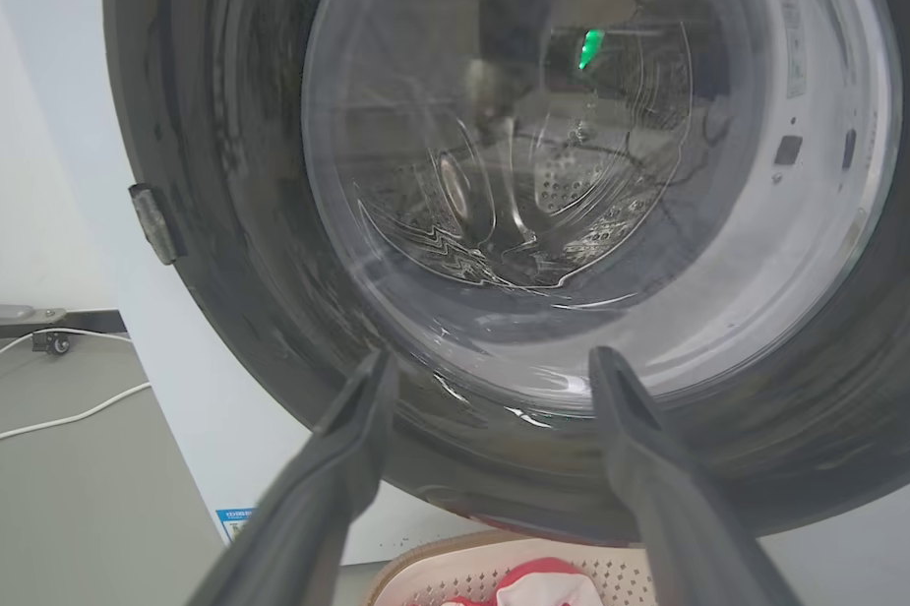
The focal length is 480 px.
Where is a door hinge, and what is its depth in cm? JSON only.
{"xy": [152, 221], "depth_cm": 27.6}
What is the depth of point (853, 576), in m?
0.585
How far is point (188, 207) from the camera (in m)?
0.277
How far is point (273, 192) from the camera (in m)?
0.297
